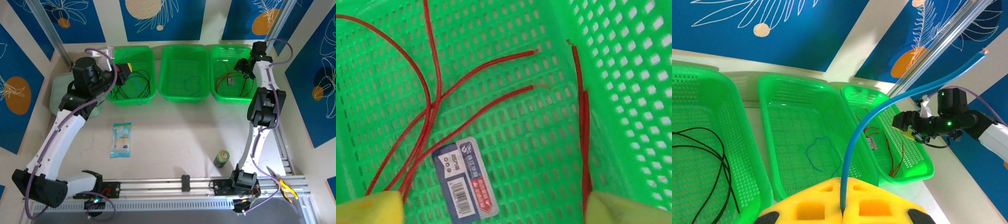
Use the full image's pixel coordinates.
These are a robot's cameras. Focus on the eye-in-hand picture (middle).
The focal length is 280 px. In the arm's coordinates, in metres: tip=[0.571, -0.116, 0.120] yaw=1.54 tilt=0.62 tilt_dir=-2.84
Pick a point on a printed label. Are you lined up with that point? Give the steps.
Printed label: pixel (466, 178)
Going straight down, the gripper lands at: (526, 172)
Error right in the picture ≈ -0.041 m
Error up in the picture ≈ -0.006 m
Picture right, in the arm's axes = (cos(yaw), sin(yaw)) = (cos(1.54), sin(1.54)) = (0.031, 1.000)
Picture up, in the arm's axes = (-sin(yaw), cos(yaw)) = (-1.000, 0.031)
Move = error right × picture right + error up × picture up = -0.041 × (0.031, 1.000) + (-0.006) × (-1.000, 0.031) = (0.005, -0.041) m
New position = tip + move = (0.571, -0.116) + (0.005, -0.041) = (0.576, -0.157) m
Distance to move = √(0.005² + (-0.041)²) = 0.041 m
Lined up (within 0.02 m)? 0.041 ≥ 0.02, so no
